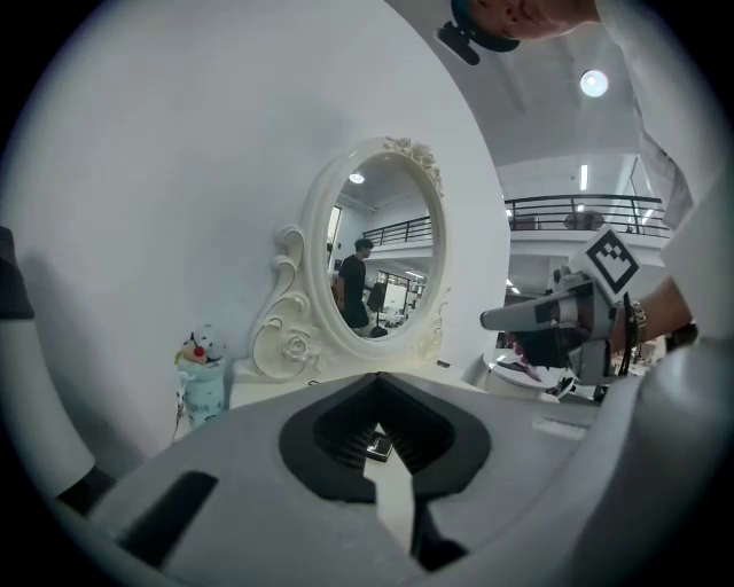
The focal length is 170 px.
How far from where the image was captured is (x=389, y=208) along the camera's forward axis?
50.8 cm

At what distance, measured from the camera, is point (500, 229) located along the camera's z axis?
1239 mm

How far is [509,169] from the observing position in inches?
119.97

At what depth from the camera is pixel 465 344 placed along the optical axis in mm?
899

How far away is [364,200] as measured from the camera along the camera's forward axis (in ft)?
1.456

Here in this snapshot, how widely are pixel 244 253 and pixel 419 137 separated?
0.721m

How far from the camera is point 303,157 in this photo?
0.325m

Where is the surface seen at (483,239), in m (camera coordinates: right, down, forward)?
(0.696, -0.323, 0.946)

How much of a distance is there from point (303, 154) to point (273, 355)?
0.451 meters

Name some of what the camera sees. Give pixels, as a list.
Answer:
- compact (375, 447)

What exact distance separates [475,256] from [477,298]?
260mm

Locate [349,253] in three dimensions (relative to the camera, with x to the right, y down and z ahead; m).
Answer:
(-0.057, -0.095, 0.436)

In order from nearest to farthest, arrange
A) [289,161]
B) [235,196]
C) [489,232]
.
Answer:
[235,196], [289,161], [489,232]

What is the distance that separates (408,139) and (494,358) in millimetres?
1507

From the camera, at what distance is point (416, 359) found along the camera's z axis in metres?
0.617

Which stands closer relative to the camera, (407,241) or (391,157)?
(391,157)

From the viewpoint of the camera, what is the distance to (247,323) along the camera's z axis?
31.0 cm

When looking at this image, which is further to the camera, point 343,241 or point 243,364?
point 343,241
